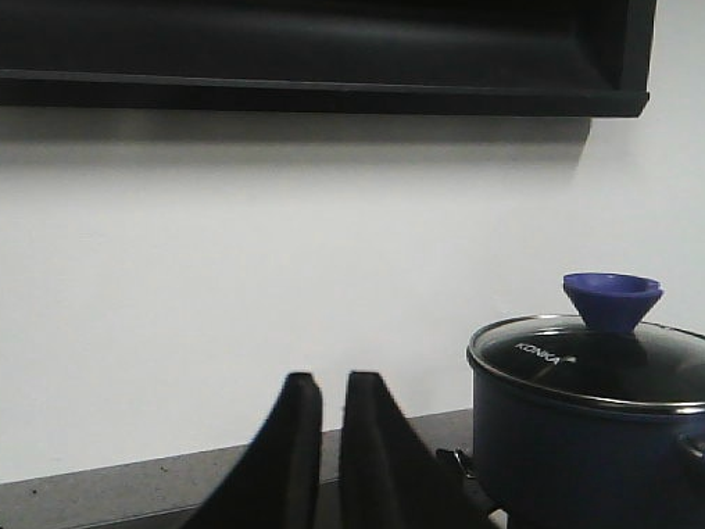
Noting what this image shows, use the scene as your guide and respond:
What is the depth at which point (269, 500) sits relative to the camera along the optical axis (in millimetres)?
76

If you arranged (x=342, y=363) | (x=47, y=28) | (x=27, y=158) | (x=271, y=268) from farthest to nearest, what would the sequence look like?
(x=342, y=363) > (x=271, y=268) > (x=27, y=158) > (x=47, y=28)

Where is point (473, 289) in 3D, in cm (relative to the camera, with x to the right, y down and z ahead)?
(12.2, 2.5, 69.1)

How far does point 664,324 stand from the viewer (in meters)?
0.80

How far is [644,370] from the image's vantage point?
393mm

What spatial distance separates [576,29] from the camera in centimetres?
64.4

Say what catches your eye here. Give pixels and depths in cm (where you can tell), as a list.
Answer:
- dark shelf (267, 18): 53.0 cm
- blue knob (612, 300): 40.8 cm
- glass lid (640, 368)
- pot (612, 464): 36.2 cm

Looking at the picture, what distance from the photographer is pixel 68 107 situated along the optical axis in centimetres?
46.4

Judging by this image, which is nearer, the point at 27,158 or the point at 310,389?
the point at 310,389

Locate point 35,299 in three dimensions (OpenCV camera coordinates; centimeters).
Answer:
(-24.7, 2.7, 53.2)

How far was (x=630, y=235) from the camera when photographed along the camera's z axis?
29.65 inches

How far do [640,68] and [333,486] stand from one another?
18.22 inches

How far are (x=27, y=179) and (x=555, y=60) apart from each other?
469mm

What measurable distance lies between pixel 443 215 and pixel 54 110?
0.35 meters

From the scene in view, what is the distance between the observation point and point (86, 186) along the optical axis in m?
0.53

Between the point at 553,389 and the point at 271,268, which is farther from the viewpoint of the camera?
the point at 271,268

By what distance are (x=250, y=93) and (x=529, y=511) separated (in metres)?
0.34

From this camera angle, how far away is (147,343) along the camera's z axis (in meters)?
0.57
